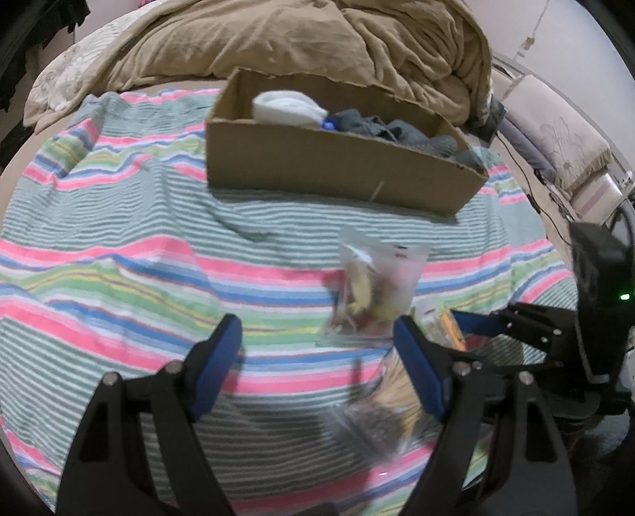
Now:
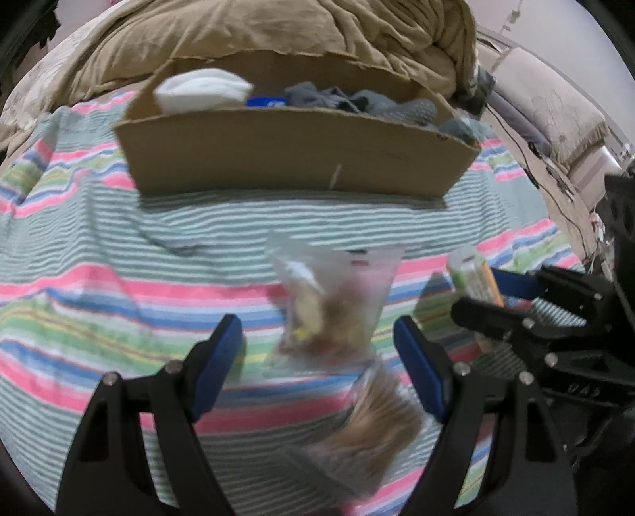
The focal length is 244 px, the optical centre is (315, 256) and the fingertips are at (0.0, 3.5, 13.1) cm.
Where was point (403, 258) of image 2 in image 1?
[424, 260]
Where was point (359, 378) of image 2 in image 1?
[388, 353]
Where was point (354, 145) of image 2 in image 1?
[396, 168]
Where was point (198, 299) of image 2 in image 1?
[264, 278]
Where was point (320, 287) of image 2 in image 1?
[376, 269]
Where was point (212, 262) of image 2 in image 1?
[279, 248]
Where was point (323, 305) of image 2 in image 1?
[372, 286]
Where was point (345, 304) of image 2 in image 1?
[387, 288]
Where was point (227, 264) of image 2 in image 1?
[292, 251]
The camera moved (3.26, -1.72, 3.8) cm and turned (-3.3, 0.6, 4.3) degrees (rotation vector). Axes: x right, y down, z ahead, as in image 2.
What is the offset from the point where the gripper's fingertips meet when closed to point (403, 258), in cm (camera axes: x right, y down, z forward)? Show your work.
Match in image 1: (424, 260)
Lens distortion: small
Corrected for the turn = (424, 260) rotated by (3.3, -0.6, -4.3) degrees = (421, 238)
Shift in y = 238 - 258 = -20 px
Pixels from centre = 238 - 256 = -18 px
Depth = (focal length · move down - pixels from centre · move ahead) / shift = (244 · (-1.72) - (-18) · 3.8) / (-20) = (-419.68 - (-68.4)) / (-20) = -351.28 / (-20) = 17.6 cm
Right of the camera ≈ 6.7 cm
Down from the camera ≈ 0.2 cm
From the fingertips = (right, down, depth) - fingertips = (6.7, 0.2, 17.6) - (0.0, 3.5, 13.1) = (6.7, -3.3, 4.5) cm
Is that point where the fingertips would close? no
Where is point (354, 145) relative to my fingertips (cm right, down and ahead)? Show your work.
Match in image 1: (396, 168)
Lens distortion: too large to triangulate
Estimated depth ≈ 13.4 cm
Right of the camera ≈ 2.3 cm
Down from the camera ≈ -6.6 cm
From the fingertips = (right, down, depth) - fingertips = (2.3, -6.6, 13.4) - (0.0, 3.5, 13.1) = (2.3, -10.1, 0.3) cm
Is that point where the fingertips would close? no
